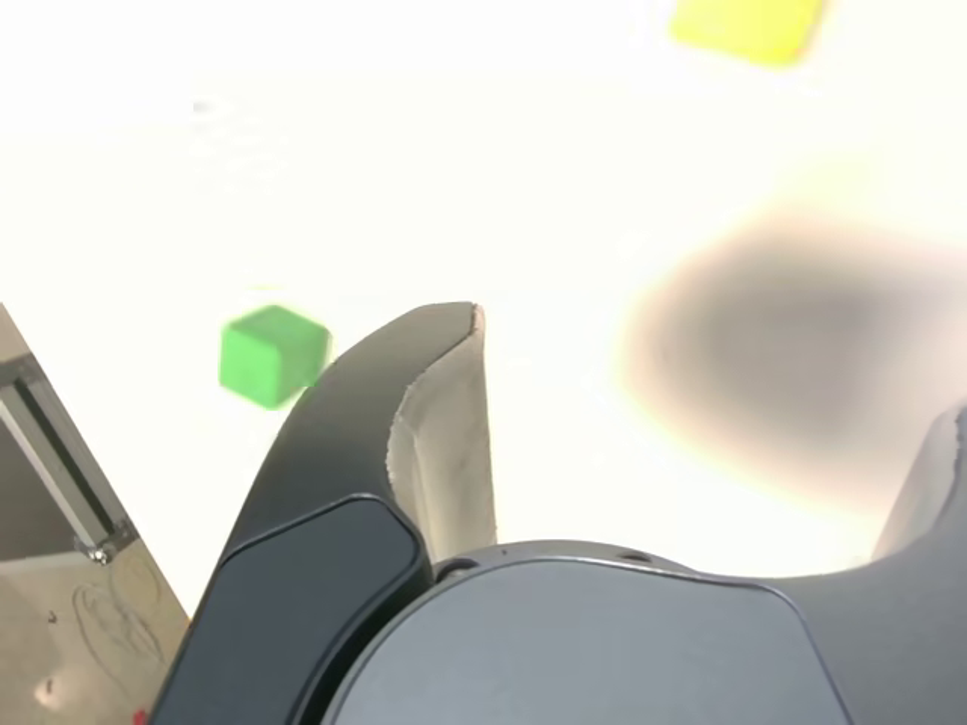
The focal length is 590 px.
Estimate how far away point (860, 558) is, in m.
0.273
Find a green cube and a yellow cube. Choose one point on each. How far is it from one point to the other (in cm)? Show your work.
Green cube: at (274, 348), depth ≈ 30.5 cm
Yellow cube: at (763, 30), depth ≈ 18.8 cm
Gap across the image ≈ 22.1 cm
Depth gap = 30.5 - 18.8 = 11.7 cm
Total distance = √(gap across the image² + depth gap²) = √(22.1² + 11.7²) = 25.0 cm
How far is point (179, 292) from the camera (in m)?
0.366
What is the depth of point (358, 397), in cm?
9.1
